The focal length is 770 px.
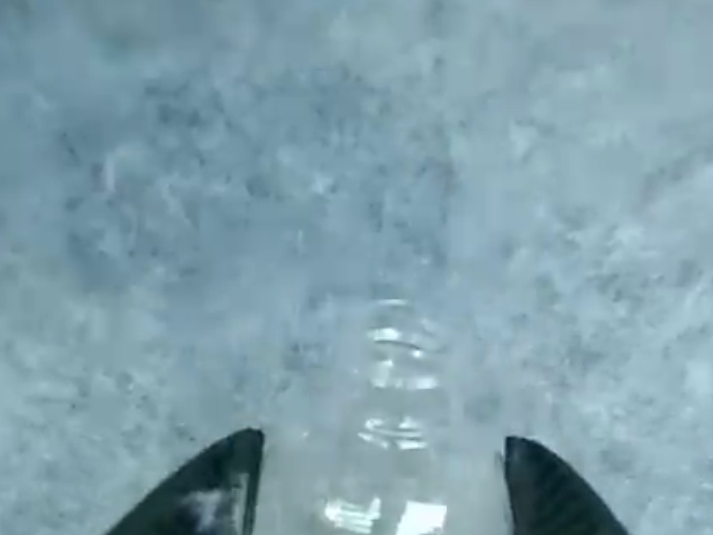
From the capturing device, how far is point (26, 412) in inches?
6.13

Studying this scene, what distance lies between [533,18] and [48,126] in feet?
0.270

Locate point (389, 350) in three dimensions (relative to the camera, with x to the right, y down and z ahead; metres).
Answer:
(0.006, 0.016, 0.147)

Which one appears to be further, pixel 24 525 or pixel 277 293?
pixel 24 525

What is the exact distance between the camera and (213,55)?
130 mm

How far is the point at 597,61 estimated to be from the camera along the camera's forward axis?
0.126m

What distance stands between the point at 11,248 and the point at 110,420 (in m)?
0.038

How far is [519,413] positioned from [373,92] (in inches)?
2.67

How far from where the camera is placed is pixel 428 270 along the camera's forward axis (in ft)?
0.462

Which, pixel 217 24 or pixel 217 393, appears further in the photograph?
pixel 217 393

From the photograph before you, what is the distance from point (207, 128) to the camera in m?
0.134

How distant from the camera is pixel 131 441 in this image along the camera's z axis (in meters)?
0.157

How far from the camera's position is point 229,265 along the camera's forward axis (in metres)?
0.143

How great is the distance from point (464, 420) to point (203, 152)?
0.070m

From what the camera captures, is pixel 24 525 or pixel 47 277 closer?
pixel 47 277

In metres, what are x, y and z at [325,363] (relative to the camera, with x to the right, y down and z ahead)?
(-0.006, 0.019, 0.149)

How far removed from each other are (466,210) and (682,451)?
0.220ft

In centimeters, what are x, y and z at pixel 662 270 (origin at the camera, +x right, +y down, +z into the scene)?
(5.5, 0.1, 13.8)

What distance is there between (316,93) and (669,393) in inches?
3.42

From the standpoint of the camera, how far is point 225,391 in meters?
0.152

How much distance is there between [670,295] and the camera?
14.0 cm
